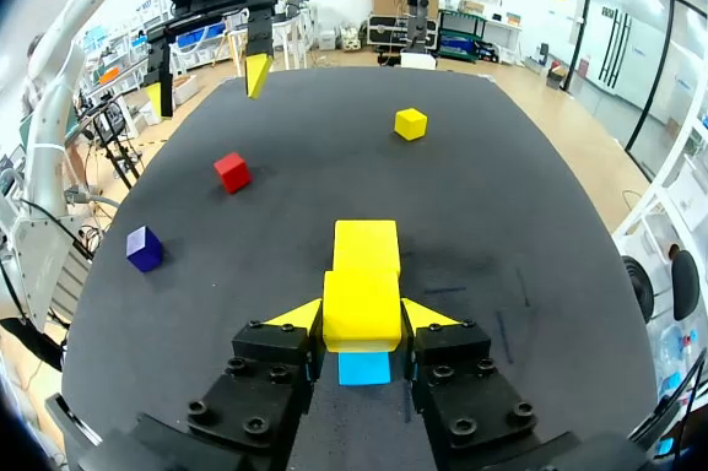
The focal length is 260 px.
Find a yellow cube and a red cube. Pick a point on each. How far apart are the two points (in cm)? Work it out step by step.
Yellow cube: pixel (410, 122), depth ≈ 31.7 cm
Red cube: pixel (233, 171), depth ≈ 25.2 cm
Difference across the image ≈ 21.1 cm
Depth difference = 31.7 - 25.2 = 6.5 cm
Straight-line distance = sqrt(difference across the image^2 + depth difference^2) = sqrt(21.1^2 + 6.5^2) = 22.1 cm
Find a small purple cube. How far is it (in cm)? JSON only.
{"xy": [151, 253], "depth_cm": 18.4}
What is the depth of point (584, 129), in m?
2.120
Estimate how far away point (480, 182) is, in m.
0.284
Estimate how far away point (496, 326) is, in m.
0.173
